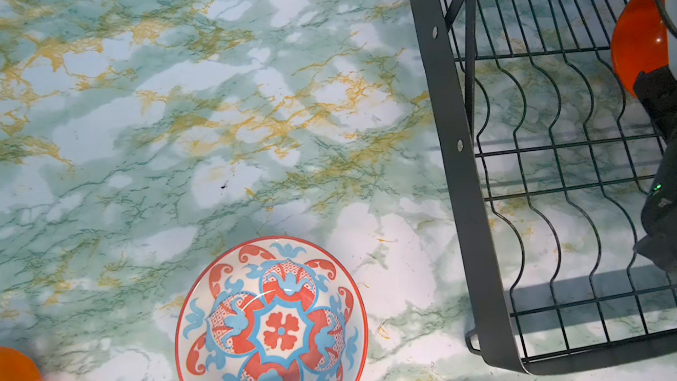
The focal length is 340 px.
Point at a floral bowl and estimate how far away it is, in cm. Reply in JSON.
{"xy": [273, 321], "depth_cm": 27.2}
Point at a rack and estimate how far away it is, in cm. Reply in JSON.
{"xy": [550, 143], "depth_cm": 33.4}
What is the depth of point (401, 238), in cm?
30.3
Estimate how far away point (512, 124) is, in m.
0.335
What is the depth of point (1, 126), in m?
0.292
